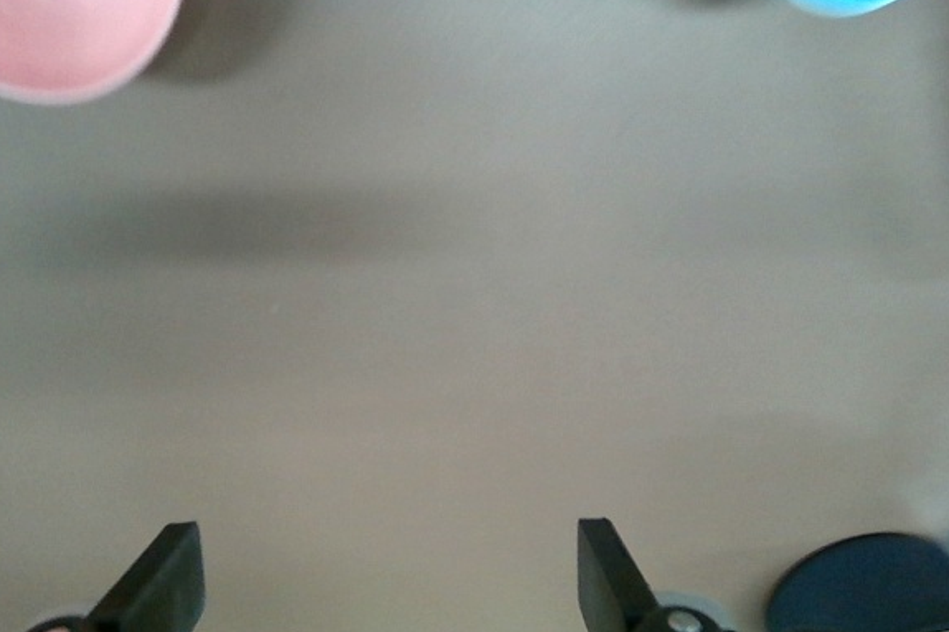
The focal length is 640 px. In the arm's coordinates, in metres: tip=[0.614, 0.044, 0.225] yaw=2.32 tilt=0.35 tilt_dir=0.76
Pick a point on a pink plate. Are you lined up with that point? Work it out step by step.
Pink plate: pixel (43, 0)
Where the gripper would land: (409, 219)
Gap right in the picture ≈ -0.168 m
Gap up in the picture ≈ 0.120 m
Picture right, in the arm's axes = (cos(yaw), sin(yaw)) = (cos(2.32), sin(2.32)) = (-0.681, 0.732)
Picture up, in the arm's axes = (-sin(yaw), cos(yaw)) = (-0.732, -0.681)
Move = gap right × picture right + gap up × picture up = -0.168 × (-0.681, 0.732) + 0.120 × (-0.732, -0.681) = (0.027, -0.205) m
New position = tip + move = (0.614, 0.044) + (0.027, -0.205) = (0.641, -0.161) m
Distance to move = √(0.027² + (-0.205)²) = 0.207 m
Lined up (within 0.02 m)? 0.207 ≥ 0.02, so no
